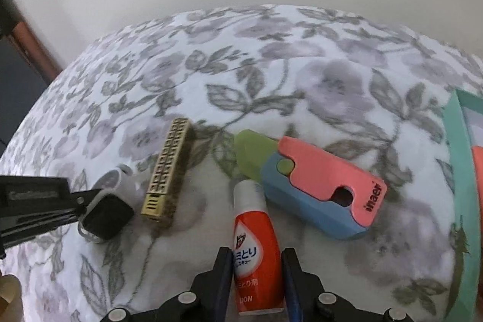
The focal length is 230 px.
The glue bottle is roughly 0.9 inches across.
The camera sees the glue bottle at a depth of 4.0 inches.
